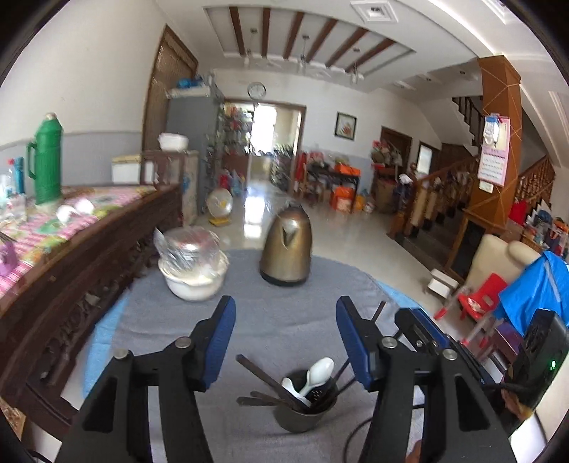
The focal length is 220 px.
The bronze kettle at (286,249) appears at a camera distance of 0.61 metres.
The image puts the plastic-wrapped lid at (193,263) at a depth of 0.48 metres.
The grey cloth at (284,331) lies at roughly 0.48 metres from the camera.
